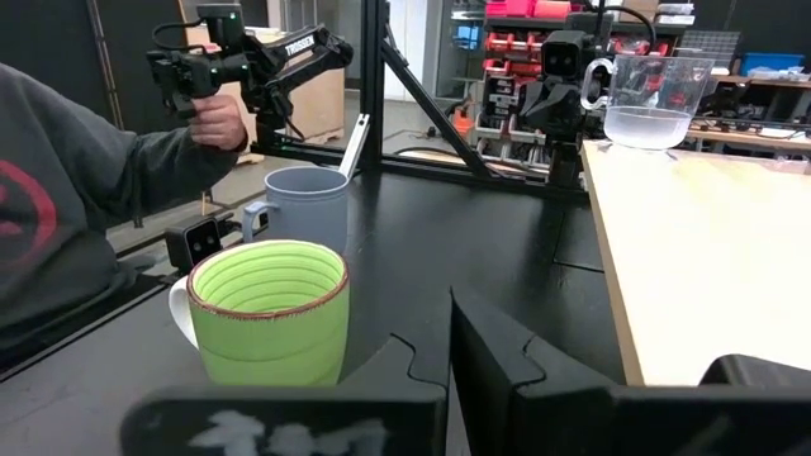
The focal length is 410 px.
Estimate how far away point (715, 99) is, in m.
2.53
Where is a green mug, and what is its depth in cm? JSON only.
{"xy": [260, 299], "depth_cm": 27.0}
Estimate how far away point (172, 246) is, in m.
0.46
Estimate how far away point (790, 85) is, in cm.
239.7
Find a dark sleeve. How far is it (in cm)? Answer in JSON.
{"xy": [136, 175], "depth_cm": 57.7}
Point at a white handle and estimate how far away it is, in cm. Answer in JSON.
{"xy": [601, 62], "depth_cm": 52.5}
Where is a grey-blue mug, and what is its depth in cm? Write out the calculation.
Location: (306, 207)
Opposite edges: (256, 202), (346, 211)
Apparent size = √((346 − 256)² + (211 − 202)²) = 90 px
Actual size ≈ 9.5 cm
Distance = focal length × actual size ÷ apparent size = 410 × 9.5 ÷ 90 = 43.3 cm
